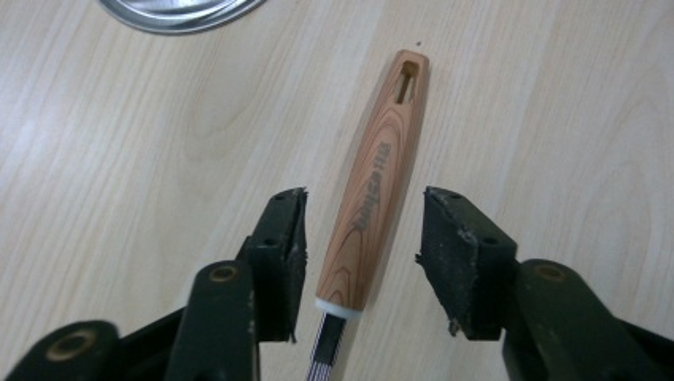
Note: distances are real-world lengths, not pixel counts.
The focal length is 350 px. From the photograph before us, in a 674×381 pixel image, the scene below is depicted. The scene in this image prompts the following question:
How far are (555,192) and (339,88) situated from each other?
0.11 meters

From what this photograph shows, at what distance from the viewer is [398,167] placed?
0.15 m

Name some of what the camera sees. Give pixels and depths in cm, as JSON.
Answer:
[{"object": "wooden handle", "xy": [374, 191], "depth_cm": 14.5}]

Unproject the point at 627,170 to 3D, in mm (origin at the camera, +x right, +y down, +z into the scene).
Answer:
(128, -9, 151)

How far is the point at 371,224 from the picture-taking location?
0.14 metres

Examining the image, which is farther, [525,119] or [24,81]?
[24,81]

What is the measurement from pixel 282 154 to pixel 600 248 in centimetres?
15.0

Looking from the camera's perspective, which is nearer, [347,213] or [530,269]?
[530,269]

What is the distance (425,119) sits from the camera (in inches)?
6.60

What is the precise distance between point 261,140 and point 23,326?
15.5 centimetres

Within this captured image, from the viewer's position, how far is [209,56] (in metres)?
0.19

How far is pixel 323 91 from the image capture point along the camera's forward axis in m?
0.18

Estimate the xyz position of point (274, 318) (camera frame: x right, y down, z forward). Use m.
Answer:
(-0.014, 0.028, 0.076)

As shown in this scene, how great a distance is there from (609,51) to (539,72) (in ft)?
0.11

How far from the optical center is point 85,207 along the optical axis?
182 millimetres

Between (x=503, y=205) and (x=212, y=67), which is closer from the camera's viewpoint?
(x=503, y=205)

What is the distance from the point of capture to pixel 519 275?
2.68 inches

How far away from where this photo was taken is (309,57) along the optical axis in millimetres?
180
